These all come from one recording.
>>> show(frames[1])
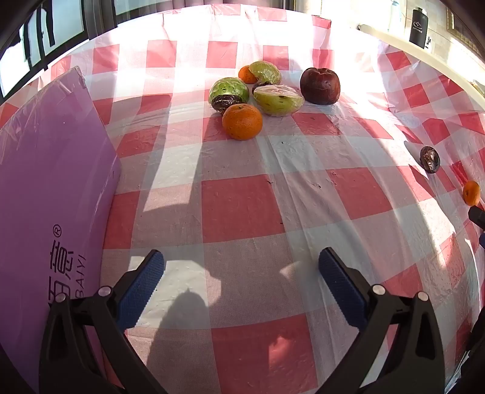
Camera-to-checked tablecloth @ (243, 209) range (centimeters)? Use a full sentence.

The distance from the camera to the checked tablecloth @ (243, 209) comes out to 13.7 cm.

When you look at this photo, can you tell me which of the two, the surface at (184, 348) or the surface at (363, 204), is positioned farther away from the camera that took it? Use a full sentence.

Between the surface at (363, 204) and the surface at (184, 348), the one that lies farther from the camera is the surface at (363, 204).

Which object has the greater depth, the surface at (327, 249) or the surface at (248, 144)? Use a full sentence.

In this photo, of the surface at (327, 249) and the surface at (248, 144), the more distant one is the surface at (248, 144).

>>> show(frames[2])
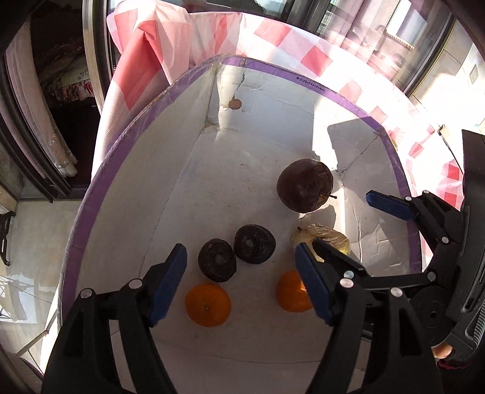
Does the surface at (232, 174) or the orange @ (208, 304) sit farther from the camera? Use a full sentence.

Between the surface at (232, 174) and the orange @ (208, 304), the more distant from the lens is the surface at (232, 174).

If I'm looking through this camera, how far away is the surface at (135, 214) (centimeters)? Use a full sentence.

The depth at the surface at (135, 214) is 13.2 cm.

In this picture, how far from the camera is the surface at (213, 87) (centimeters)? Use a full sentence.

The image puts the surface at (213, 87) at a depth of 20.5 cm.

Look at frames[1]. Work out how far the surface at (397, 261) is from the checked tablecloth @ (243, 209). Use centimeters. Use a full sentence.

The actual distance between the surface at (397, 261) and the checked tablecloth @ (243, 209) is close to 13.4 cm.

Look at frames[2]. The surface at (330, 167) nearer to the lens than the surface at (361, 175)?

Nope.

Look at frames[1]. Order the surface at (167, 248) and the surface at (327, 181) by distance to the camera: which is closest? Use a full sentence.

Out of the surface at (167, 248) and the surface at (327, 181), closest to the camera is the surface at (167, 248).

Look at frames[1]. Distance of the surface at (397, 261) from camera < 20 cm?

Yep.

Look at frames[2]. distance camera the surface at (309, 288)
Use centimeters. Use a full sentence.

From where the picture was taken, the surface at (309, 288) is about 8.7 cm away.

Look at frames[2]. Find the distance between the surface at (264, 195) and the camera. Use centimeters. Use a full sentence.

From the lens, the surface at (264, 195) is about 23.5 cm away.

